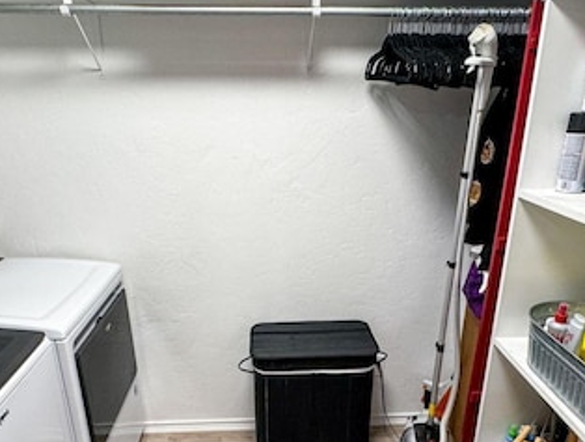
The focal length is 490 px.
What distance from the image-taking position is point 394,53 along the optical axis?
172cm

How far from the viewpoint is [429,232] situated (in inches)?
81.4

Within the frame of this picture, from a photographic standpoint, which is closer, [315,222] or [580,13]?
[580,13]

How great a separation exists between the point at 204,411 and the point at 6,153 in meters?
1.35

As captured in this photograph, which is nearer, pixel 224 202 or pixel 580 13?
pixel 580 13

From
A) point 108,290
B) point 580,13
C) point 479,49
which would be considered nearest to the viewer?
point 580,13

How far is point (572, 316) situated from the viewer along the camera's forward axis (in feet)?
3.73

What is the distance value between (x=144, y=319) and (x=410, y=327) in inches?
46.6

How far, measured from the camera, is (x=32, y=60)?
1871 mm

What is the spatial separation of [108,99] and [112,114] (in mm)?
52

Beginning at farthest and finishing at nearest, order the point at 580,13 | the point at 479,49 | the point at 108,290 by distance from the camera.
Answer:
1. the point at 108,290
2. the point at 479,49
3. the point at 580,13

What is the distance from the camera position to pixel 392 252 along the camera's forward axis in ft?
6.84

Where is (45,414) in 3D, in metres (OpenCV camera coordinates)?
(-0.68, 0.54, 1.31)

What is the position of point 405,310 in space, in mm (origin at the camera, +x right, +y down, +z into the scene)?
(504, 411, 2156)

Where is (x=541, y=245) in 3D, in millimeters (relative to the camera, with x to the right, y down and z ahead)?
(641, 71, 1264)

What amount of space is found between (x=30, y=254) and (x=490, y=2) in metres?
1.95

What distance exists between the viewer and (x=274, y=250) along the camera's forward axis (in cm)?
207

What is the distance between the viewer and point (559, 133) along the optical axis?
3.95 ft

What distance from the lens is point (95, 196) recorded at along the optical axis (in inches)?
78.2

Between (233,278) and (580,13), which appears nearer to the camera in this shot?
(580,13)

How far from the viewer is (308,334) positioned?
199cm

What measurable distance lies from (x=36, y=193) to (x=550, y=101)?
5.87ft

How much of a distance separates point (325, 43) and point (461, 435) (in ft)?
4.75
